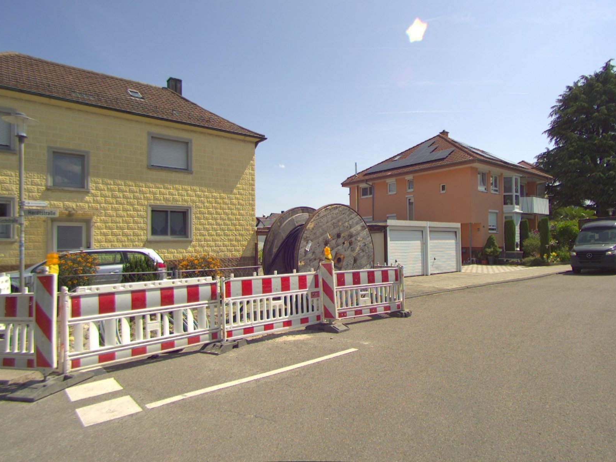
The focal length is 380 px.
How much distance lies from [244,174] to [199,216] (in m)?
3.06

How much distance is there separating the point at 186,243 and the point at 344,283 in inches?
424

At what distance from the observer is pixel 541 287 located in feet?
40.9

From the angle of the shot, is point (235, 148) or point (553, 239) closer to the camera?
point (235, 148)

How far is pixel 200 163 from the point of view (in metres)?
17.1

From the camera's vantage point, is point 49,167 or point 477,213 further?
point 477,213

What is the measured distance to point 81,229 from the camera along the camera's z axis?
14.3m

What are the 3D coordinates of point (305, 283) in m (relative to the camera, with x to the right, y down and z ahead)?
(-0.05, 0.99, 7.32)

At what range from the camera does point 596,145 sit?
36819 mm

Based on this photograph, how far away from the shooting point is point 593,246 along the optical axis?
18.4m

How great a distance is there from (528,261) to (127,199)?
23431mm

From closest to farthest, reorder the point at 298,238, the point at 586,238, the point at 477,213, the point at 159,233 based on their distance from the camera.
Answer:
the point at 298,238 < the point at 159,233 < the point at 586,238 < the point at 477,213

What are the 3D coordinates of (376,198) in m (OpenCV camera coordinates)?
(5.93, -2.67, 32.92)

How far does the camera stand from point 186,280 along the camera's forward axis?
1002 cm

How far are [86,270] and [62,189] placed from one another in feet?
22.4

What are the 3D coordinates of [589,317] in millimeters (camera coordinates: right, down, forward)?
(5551, 1638, 7467)

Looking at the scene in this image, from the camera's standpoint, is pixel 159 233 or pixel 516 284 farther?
pixel 159 233

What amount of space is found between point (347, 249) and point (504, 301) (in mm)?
4385

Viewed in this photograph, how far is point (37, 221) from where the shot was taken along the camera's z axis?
13235mm

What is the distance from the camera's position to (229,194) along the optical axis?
17937mm

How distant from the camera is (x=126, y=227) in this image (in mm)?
15062

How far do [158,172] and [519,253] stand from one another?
24790 millimetres

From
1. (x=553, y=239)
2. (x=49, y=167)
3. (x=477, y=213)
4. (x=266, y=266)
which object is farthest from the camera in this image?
(x=553, y=239)
